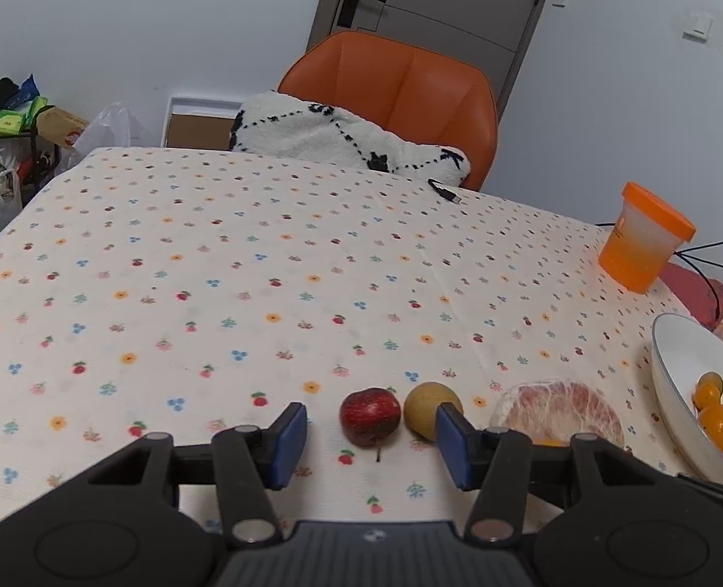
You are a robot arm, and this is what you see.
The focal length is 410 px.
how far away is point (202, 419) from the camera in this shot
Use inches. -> Roughly 6.1 in
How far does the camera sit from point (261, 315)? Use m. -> Roughly 0.213 m
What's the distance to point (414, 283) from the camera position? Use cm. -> Roughly 27.5 cm
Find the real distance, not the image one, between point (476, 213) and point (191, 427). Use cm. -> Roughly 36.0 cm
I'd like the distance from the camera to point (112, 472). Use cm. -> Roughly 7.5 cm
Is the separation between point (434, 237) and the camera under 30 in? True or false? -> True
